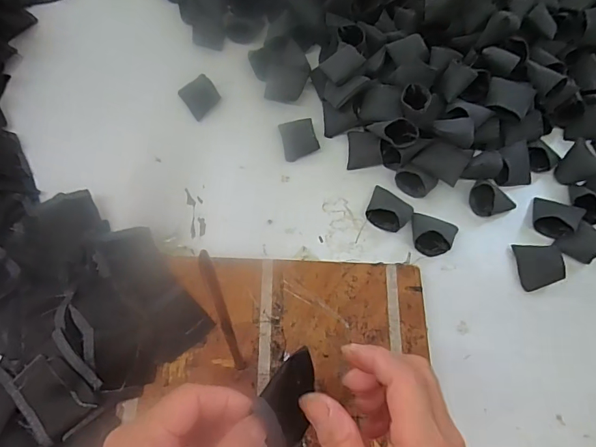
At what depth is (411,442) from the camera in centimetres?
20.4

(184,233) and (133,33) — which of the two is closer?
(184,233)

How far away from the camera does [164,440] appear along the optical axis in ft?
0.632

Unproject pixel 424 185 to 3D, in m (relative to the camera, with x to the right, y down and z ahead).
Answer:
(0.120, -0.036, 0.415)

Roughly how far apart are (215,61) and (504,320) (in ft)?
1.281

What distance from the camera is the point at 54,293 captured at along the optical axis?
334 mm

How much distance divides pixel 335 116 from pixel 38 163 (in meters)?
0.294

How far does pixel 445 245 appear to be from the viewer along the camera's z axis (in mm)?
393

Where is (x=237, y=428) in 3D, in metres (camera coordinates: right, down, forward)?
(-0.030, 0.102, 0.214)

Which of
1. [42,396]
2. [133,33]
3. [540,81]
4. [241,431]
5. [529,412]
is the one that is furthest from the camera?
[133,33]

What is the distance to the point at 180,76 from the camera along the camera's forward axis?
463 mm

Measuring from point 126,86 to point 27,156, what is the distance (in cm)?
12.4

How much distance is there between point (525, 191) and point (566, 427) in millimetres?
216

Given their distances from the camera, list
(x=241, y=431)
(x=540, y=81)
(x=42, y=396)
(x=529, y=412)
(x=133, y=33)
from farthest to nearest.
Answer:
(x=133, y=33), (x=540, y=81), (x=529, y=412), (x=42, y=396), (x=241, y=431)

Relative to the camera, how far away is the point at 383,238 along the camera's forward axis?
40.4 cm

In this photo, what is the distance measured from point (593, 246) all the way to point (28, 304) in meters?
0.490

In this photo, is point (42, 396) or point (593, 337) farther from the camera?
point (593, 337)

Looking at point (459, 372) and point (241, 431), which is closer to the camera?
point (241, 431)

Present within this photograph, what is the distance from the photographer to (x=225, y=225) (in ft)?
1.313

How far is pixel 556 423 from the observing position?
0.355 meters

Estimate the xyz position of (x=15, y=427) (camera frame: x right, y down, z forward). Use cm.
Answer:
(-20.7, 14.9, 30.7)

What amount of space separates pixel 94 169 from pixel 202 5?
22.5 centimetres

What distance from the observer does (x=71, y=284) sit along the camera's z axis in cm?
34.0
